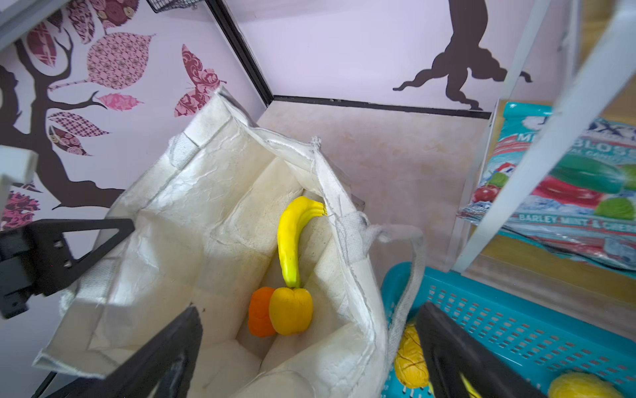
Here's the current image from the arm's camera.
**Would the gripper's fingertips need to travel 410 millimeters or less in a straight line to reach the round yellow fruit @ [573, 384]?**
yep

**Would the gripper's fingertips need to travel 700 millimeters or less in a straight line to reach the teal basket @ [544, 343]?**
yep

